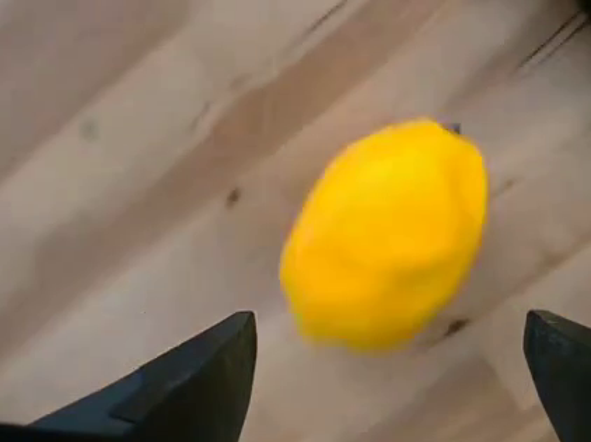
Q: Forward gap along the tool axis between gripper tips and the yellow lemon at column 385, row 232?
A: 1.3 cm
